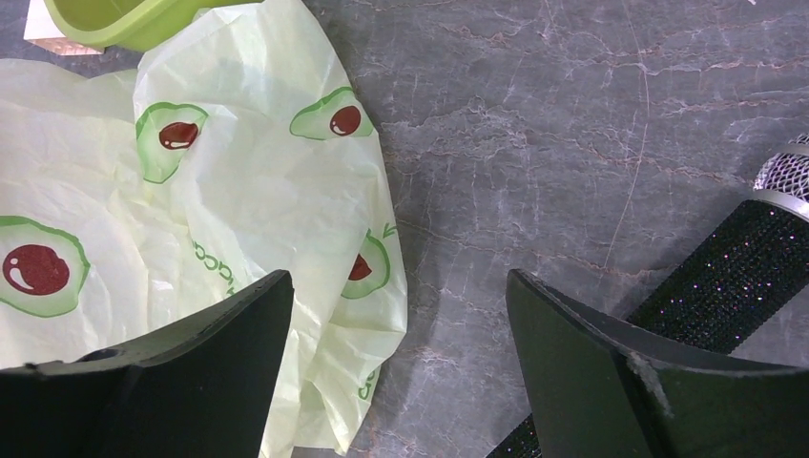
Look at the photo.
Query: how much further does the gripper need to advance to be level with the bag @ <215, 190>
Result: Approx. 71 millimetres.
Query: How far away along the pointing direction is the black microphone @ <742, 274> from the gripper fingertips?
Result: Estimated 14 millimetres.
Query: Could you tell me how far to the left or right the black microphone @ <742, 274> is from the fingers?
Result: Looks like 146 millimetres to the right.
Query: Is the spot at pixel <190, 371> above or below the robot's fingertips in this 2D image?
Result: The spot at pixel <190, 371> appears below the robot's fingertips in the 2D image.
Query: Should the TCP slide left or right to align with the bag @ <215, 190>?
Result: For the bag @ <215, 190>, it's left.
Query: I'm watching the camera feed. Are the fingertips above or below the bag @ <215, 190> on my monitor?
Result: In the picture, the fingertips are below the bag @ <215, 190>.
